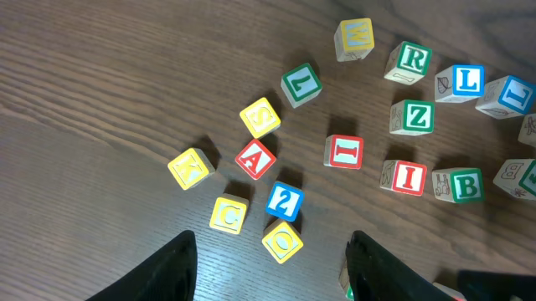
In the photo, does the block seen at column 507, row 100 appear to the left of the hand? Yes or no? no
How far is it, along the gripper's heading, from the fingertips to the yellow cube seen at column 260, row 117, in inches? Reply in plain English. Still 6.9 in.
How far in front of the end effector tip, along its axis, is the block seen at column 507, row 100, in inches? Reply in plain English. Something like 7.2 in.
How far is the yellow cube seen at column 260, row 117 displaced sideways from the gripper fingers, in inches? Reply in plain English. Approximately 0.4 in to the left.
